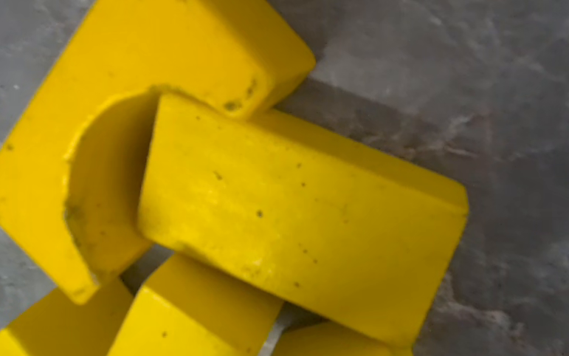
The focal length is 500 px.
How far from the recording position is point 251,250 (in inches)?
3.88

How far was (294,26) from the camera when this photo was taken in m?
0.098

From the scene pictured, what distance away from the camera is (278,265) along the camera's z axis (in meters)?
0.098

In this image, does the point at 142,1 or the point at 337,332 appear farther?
the point at 337,332

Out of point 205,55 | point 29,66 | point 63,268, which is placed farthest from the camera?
point 29,66

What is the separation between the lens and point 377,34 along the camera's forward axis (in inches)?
3.71

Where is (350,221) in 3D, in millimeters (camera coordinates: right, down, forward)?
(12, 7, 91)

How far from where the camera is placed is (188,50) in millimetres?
76

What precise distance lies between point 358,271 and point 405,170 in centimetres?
2.0

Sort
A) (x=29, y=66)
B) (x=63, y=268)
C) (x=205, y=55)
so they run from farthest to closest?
(x=29, y=66)
(x=63, y=268)
(x=205, y=55)

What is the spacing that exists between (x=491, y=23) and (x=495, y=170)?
0.086 ft

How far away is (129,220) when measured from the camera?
0.105m

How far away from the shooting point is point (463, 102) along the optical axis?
0.306 feet

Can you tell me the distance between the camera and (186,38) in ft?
0.249

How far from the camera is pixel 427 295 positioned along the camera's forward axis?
0.091 m

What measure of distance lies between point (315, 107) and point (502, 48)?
0.122 feet

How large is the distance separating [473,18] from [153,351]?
85mm

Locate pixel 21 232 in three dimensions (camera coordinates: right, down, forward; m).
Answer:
(-0.048, 0.009, 0.096)

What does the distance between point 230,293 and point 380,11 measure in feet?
0.197

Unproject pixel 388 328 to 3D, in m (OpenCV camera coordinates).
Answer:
(0.020, 0.027, 0.094)

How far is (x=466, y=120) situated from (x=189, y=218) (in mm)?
57

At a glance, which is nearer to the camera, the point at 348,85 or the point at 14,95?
the point at 348,85

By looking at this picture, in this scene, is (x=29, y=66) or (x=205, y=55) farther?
(x=29, y=66)
